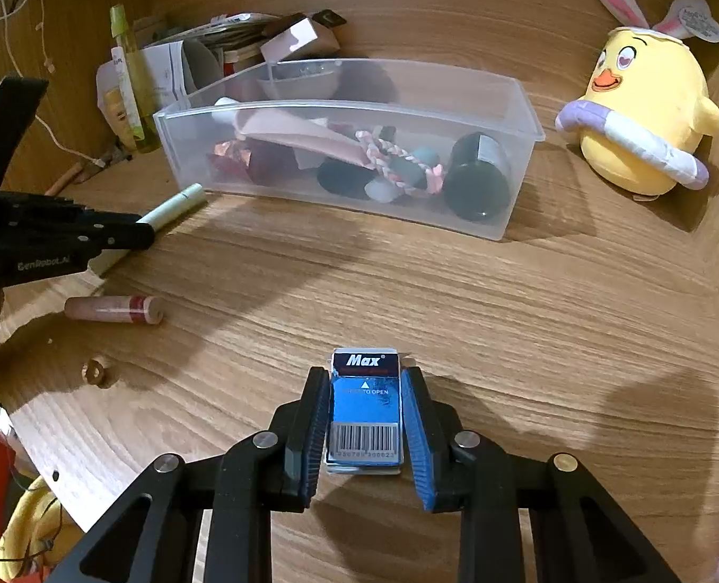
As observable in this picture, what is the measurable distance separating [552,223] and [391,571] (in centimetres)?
22.5

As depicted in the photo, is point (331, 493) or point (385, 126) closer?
point (331, 493)

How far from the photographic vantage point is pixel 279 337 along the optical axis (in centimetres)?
14.9

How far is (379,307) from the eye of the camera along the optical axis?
0.158 metres

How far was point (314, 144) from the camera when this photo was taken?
0.178 meters

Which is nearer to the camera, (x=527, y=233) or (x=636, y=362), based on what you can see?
(x=636, y=362)

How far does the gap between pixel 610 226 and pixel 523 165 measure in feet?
0.416

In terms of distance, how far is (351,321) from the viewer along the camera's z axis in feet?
0.501

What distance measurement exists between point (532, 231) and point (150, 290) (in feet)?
0.811

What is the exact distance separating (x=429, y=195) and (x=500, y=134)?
0.189 feet

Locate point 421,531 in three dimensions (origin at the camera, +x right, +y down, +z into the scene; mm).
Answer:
(22, 84, 90)

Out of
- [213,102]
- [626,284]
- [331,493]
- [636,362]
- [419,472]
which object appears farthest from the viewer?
[213,102]

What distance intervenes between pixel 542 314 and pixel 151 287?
0.739ft

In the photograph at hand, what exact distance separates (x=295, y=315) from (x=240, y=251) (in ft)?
0.209

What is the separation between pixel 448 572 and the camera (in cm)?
7.8

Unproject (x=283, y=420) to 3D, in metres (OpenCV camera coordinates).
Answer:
(-0.022, 0.038, 0.089)

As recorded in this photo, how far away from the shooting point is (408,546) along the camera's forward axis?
3.41 inches

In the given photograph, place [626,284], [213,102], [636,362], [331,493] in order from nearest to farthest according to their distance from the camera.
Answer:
[331,493]
[636,362]
[626,284]
[213,102]

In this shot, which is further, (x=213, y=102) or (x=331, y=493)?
(x=213, y=102)

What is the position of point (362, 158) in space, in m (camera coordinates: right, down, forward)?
(0.002, -0.076, 0.176)

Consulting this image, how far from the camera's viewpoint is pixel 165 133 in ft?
0.642

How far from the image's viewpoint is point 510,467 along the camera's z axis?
0.207 feet

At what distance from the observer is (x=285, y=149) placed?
18.6cm
